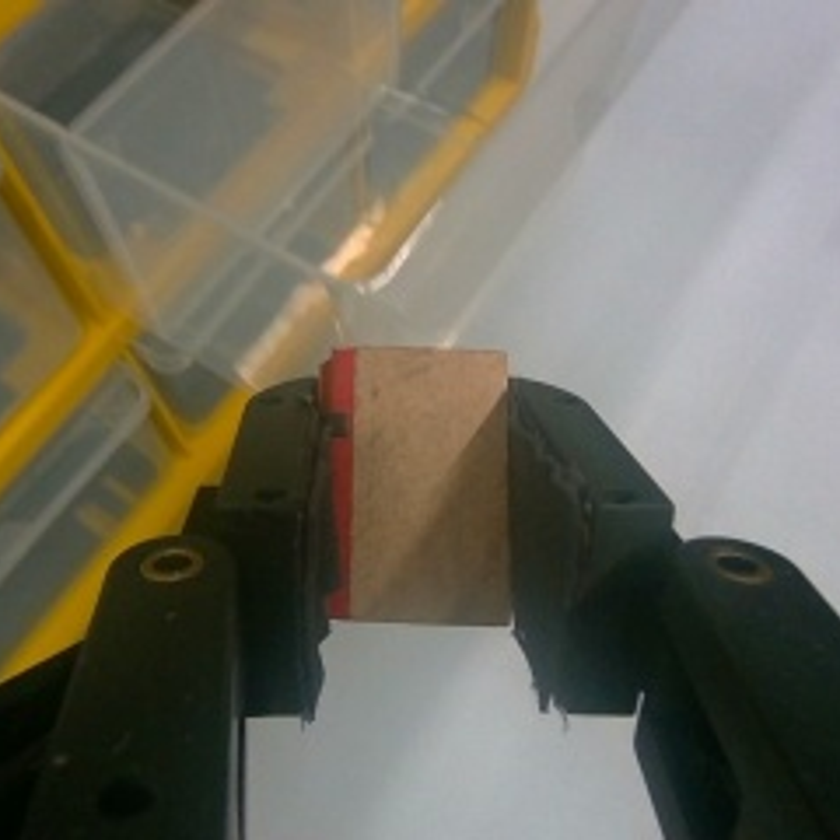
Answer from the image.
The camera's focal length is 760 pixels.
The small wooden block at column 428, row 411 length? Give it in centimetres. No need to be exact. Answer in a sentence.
Based on the photo, the length of the small wooden block at column 428, row 411 is estimated at 3cm.
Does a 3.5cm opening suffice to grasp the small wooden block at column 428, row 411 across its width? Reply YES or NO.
YES
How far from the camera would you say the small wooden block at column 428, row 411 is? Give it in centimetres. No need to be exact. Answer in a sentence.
Seen from the camera, the small wooden block at column 428, row 411 lies at a depth of 9cm.
